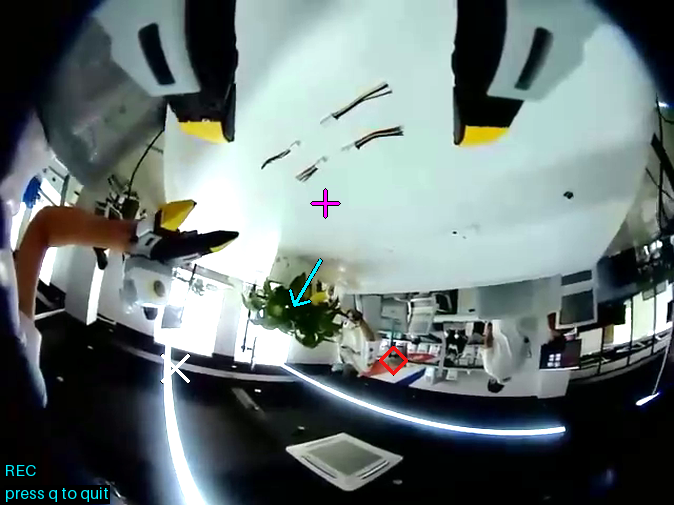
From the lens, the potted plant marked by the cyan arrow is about 28.8 inches away.
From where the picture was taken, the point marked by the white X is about 133.0 inches away.
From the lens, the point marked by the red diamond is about 157.6 inches away.
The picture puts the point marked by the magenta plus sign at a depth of 17.2 inches.
